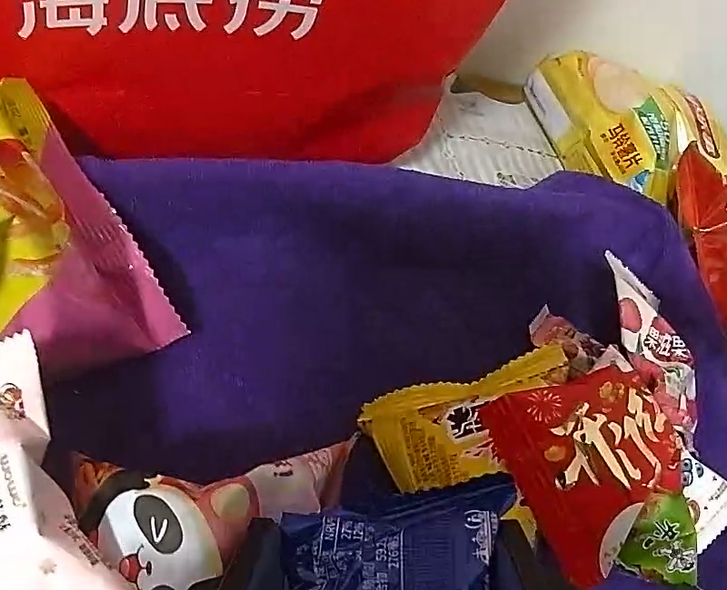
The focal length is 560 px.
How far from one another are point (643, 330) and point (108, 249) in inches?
7.42

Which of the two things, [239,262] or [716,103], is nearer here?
[239,262]

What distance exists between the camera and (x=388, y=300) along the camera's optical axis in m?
0.21

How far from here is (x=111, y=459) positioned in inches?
6.04

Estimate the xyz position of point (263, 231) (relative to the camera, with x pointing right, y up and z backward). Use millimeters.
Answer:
(-35, 23, -194)

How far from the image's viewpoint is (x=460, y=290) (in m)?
0.22

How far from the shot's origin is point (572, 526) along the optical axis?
0.13 m

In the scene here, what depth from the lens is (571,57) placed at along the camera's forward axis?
293 millimetres

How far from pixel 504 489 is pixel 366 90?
0.15 m

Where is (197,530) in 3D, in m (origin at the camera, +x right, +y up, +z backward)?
(-0.036, -0.050, -0.109)

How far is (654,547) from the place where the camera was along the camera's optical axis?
0.14m

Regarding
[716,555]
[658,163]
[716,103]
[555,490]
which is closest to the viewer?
[555,490]

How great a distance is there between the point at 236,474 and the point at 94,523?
6.0cm

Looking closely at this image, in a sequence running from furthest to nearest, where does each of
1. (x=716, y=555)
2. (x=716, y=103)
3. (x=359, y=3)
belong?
(x=716, y=103) → (x=716, y=555) → (x=359, y=3)

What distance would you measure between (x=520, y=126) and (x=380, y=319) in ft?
0.60

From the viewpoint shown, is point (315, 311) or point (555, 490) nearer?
point (555, 490)

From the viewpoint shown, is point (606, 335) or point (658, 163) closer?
point (606, 335)

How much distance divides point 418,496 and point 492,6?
0.16 m

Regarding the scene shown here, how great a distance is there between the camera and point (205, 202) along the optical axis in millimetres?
183

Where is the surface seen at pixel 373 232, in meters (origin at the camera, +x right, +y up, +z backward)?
(0.004, 0.023, -0.208)

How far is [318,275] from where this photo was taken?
20.3 cm

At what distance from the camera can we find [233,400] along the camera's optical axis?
17.6cm

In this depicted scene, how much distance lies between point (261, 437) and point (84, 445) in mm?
57
